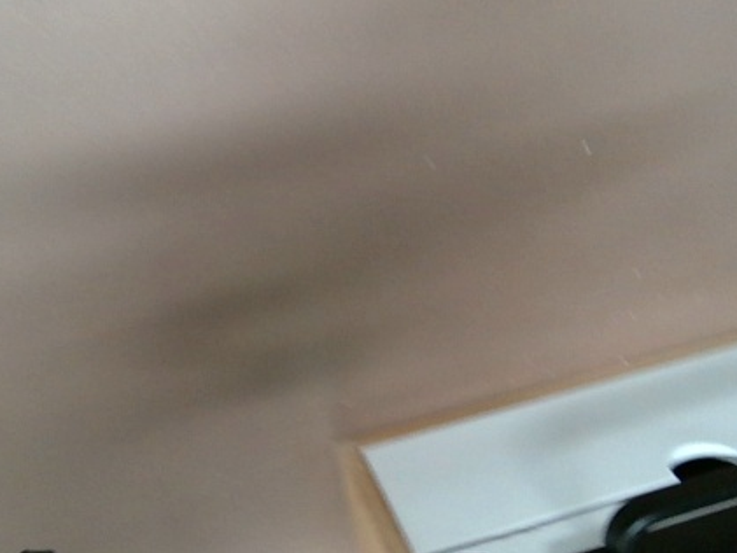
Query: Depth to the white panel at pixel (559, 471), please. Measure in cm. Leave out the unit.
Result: 38
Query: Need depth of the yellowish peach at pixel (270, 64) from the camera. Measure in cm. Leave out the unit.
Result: not in the image
